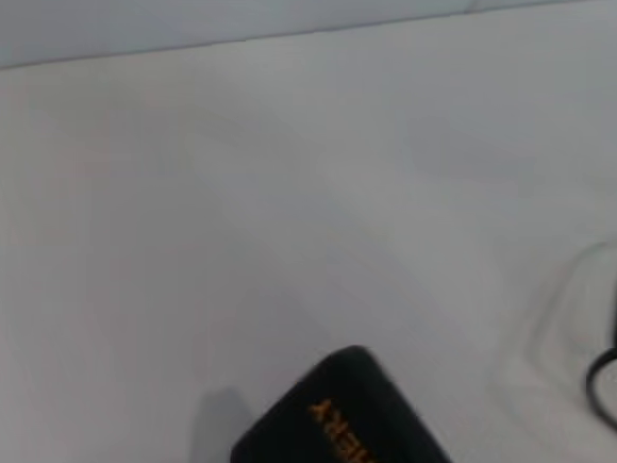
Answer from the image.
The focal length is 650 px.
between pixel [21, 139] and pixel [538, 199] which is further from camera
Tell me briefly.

Farther: pixel [538, 199]

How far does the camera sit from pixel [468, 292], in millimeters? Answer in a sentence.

The depth is 355 millimeters.

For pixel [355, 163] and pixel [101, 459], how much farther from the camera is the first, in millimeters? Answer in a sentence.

My estimate is 123 millimeters.

